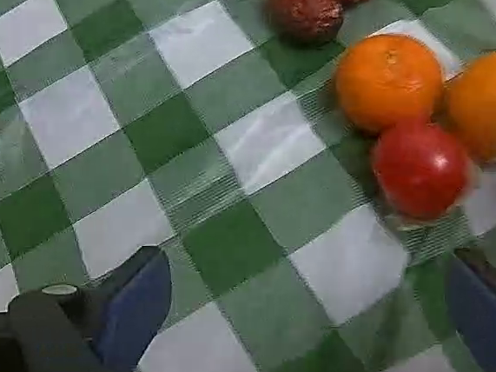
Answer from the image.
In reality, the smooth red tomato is three centimetres wide.
